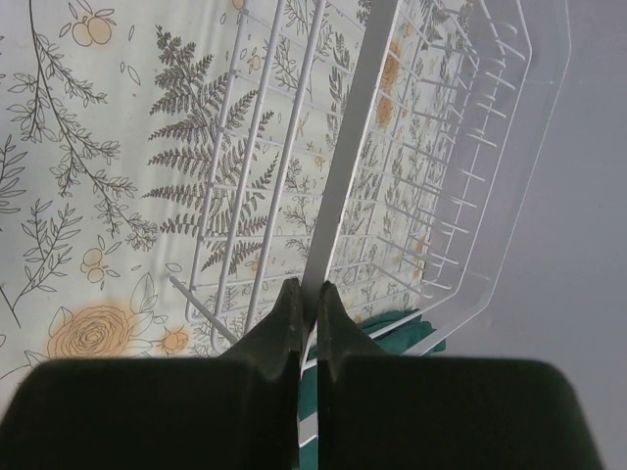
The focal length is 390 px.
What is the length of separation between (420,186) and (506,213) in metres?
0.155

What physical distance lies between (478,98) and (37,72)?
0.497 m

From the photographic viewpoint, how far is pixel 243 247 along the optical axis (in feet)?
0.904

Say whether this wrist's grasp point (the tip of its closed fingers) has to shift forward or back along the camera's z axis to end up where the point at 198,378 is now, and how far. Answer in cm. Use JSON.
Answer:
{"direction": "back", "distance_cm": 11.6}

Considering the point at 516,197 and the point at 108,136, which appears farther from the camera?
the point at 516,197

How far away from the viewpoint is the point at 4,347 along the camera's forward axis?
17.5 centimetres

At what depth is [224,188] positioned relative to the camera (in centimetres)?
23.9

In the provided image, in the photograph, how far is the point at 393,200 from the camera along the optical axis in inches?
17.46

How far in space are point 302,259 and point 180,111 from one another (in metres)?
0.171

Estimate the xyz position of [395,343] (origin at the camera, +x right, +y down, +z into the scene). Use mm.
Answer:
(105, 134, 495)

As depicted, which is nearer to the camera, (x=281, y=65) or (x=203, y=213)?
(x=203, y=213)

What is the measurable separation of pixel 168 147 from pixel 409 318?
0.438 metres

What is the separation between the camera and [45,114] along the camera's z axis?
0.521ft

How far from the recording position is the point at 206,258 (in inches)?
9.95

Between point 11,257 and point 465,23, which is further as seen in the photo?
point 465,23

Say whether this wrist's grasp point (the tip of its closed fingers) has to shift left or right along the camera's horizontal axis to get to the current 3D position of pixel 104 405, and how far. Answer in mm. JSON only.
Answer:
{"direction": "left", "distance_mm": 16}

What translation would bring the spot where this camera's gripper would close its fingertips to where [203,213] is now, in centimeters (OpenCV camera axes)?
(-6.3, -3.4, 7.5)

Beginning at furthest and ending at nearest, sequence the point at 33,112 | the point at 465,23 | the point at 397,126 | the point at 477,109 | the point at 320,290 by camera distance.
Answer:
the point at 477,109, the point at 465,23, the point at 397,126, the point at 33,112, the point at 320,290

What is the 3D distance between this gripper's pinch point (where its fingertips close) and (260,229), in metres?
0.143

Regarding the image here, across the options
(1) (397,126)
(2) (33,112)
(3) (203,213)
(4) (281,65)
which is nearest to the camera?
(2) (33,112)

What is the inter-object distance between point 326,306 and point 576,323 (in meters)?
0.562

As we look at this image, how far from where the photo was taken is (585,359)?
538mm

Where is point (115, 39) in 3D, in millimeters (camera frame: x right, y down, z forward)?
(-89, -89, 169)

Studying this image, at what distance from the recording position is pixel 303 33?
0.254m

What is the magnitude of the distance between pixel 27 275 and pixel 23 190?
40 millimetres

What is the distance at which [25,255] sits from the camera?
17.0 cm

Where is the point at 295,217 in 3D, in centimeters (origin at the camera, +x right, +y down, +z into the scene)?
(-1.5, -1.7, 31.2)
